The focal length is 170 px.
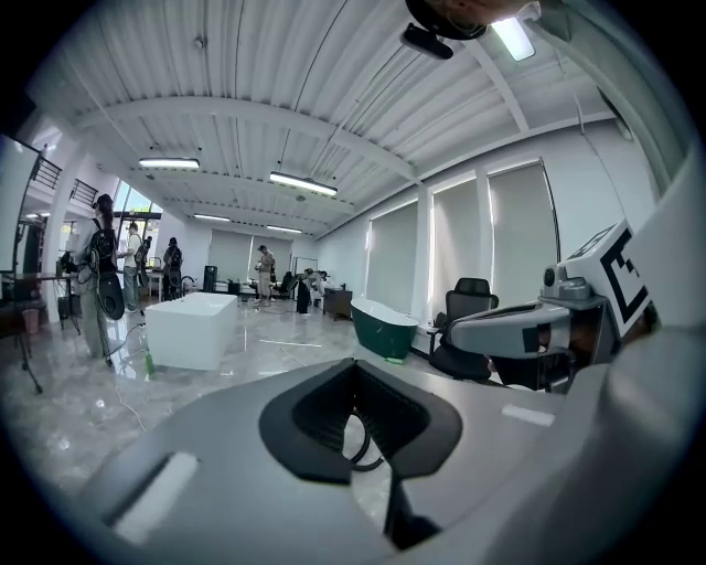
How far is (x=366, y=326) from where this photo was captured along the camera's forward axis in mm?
2389

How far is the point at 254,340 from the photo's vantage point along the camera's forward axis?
2.207 metres

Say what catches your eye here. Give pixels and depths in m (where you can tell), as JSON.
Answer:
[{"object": "white block", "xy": [194, 328]}, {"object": "green tub", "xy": [384, 328], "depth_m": 2.136}]

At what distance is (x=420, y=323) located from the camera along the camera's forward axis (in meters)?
2.440

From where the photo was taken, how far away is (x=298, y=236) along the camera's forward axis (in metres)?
5.113

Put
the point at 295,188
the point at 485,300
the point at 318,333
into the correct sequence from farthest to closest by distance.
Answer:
1. the point at 295,188
2. the point at 318,333
3. the point at 485,300

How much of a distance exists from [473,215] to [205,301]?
12.271ft

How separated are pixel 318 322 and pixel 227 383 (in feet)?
8.490

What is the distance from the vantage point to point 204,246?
428.9cm

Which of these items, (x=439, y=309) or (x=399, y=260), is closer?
(x=439, y=309)

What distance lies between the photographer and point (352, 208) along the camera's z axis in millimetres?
4047

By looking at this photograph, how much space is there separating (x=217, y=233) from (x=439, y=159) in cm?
593.1

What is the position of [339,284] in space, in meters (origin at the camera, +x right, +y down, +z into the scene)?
(-0.356, 0.150, 5.055)

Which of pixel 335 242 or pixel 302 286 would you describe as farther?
pixel 335 242

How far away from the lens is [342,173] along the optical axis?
2785 mm

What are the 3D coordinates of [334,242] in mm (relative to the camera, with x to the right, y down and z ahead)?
(-531, -1227, 5397)

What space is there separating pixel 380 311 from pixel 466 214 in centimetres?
200.1

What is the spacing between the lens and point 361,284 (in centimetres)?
408.6
